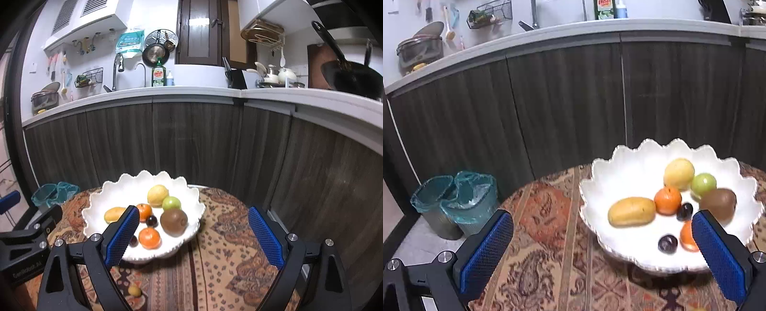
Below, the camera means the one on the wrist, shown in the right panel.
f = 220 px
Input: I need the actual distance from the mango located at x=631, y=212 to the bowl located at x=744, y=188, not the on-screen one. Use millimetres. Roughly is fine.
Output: Approx. 194 millimetres
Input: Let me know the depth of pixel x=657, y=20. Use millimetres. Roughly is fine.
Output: Approx. 540 millimetres
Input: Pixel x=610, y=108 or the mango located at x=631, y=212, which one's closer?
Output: The mango located at x=631, y=212
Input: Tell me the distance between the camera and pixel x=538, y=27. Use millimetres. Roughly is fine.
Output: Approx. 1046 millimetres
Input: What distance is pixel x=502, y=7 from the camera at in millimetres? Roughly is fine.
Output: Approx. 1050 millimetres
